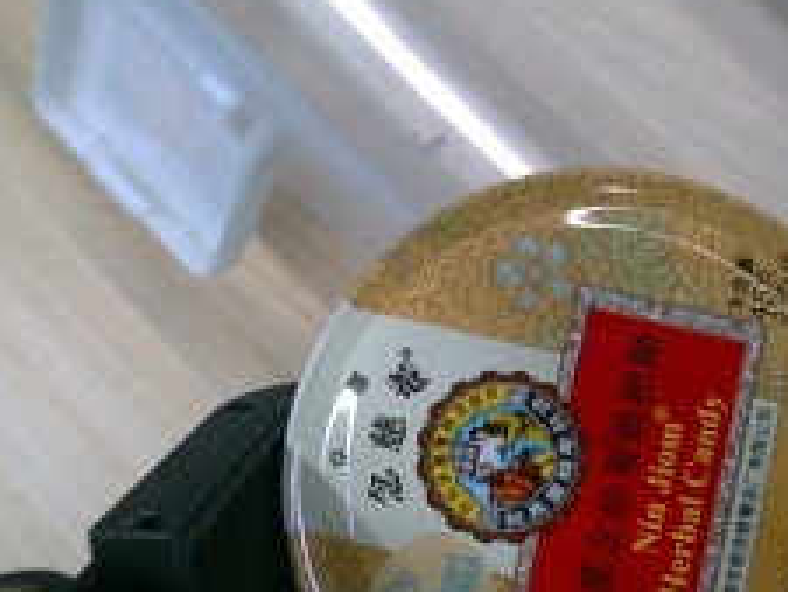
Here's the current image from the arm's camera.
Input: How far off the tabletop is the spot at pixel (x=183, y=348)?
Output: 0.0 in
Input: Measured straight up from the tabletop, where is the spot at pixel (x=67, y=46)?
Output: 2.5 in
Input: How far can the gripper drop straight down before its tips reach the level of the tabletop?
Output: 5.1 in
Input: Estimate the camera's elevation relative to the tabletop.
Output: 9.5 in
